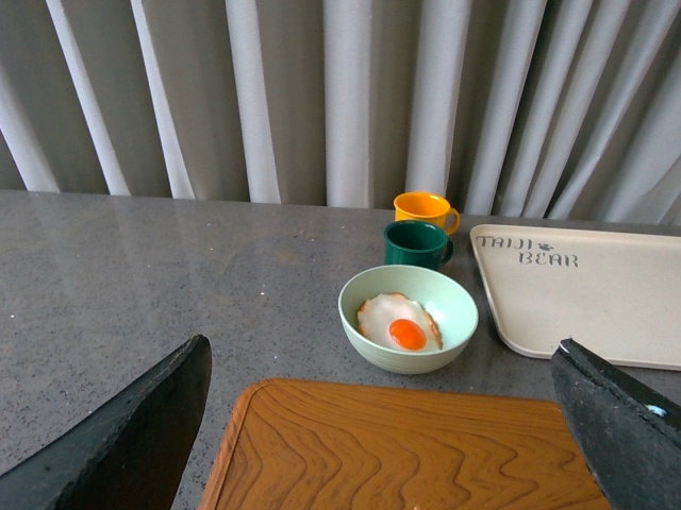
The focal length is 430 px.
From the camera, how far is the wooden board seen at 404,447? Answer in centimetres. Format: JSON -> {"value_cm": 31.6}
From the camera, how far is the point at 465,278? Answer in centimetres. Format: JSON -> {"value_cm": 53.1}
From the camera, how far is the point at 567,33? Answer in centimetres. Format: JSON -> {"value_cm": 51.1}
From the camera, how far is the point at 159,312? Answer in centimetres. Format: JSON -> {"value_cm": 46.5}
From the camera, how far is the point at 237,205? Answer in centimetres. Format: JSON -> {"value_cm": 70.3}
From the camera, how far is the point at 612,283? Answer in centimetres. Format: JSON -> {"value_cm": 52.4}
